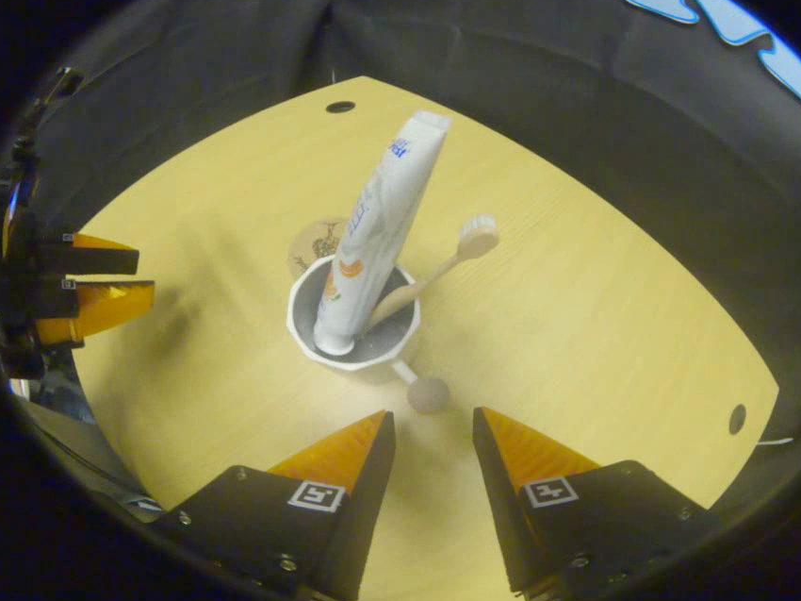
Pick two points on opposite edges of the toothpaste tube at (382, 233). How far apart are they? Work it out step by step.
Real size ≈ 3.1 cm
Opposite edges: (348, 219), (404, 242)
Apparent size = √((404 − 348)² + (242 − 219)²) = 61 px
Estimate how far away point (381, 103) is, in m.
0.471
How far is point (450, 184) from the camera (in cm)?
36.5
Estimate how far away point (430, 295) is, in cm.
28.3
